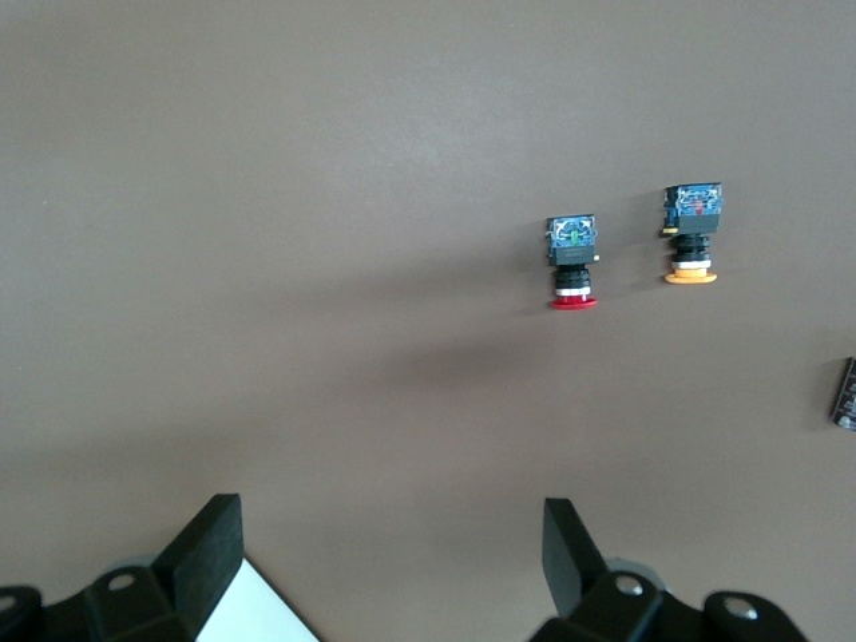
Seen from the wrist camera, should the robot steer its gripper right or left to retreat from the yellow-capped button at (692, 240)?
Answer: Left.
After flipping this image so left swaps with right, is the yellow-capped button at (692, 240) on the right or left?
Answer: Left.
